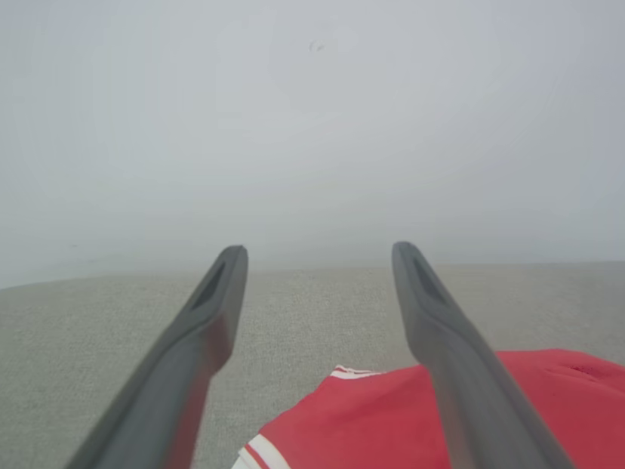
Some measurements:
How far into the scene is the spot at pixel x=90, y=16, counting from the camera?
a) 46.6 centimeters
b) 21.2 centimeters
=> a
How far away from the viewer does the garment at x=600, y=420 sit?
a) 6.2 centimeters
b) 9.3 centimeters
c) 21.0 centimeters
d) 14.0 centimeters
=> c
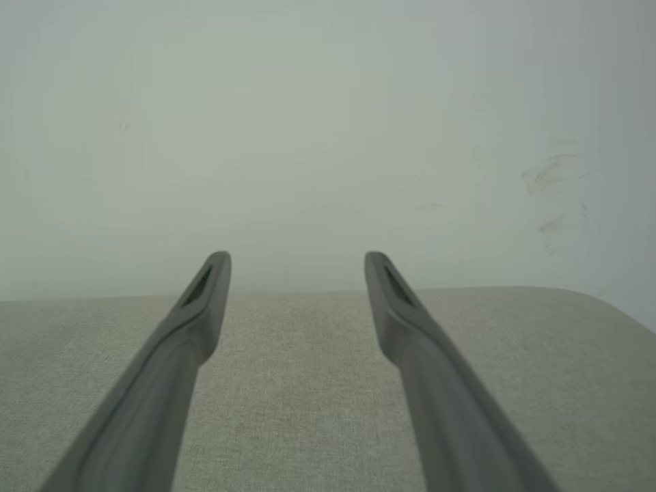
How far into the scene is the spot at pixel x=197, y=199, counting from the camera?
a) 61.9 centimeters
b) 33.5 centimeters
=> a
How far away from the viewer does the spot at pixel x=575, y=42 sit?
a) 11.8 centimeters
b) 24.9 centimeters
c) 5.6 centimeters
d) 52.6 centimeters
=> d
